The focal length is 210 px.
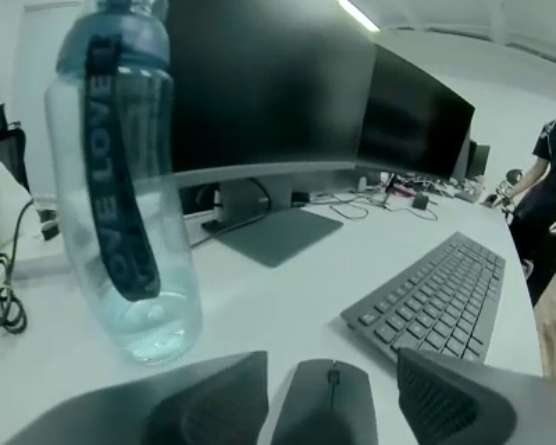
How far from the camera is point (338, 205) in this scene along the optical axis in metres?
0.571

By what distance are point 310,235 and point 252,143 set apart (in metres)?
0.176

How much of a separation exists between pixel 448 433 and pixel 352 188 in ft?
2.556

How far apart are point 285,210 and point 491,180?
391.2 cm

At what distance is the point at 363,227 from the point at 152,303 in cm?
40.5

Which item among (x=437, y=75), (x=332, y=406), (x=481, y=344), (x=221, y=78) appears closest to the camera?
(x=332, y=406)

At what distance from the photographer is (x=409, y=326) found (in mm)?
148

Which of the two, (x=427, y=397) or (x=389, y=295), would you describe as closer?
(x=427, y=397)

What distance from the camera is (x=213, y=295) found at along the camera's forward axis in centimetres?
22.8

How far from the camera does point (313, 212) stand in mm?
501

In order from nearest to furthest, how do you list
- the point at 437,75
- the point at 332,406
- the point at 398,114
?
the point at 332,406
the point at 398,114
the point at 437,75

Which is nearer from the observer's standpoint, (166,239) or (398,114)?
(166,239)

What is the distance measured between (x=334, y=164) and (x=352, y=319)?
14.40 inches

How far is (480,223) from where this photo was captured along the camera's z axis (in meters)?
0.552

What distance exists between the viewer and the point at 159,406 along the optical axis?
40 mm

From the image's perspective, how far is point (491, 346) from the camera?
0.125 metres

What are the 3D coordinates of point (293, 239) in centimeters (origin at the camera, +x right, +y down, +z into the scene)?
(2.5, 2.8, 34.2)

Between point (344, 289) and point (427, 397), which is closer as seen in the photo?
point (427, 397)

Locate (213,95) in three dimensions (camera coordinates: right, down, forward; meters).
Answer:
(-0.072, -0.134, 0.214)

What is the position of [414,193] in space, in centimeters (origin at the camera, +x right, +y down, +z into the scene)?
(55.9, -13.6, 75.4)

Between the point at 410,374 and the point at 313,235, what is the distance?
30.5cm

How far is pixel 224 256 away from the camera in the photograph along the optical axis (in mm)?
303

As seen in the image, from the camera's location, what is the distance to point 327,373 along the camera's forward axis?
0.404 ft
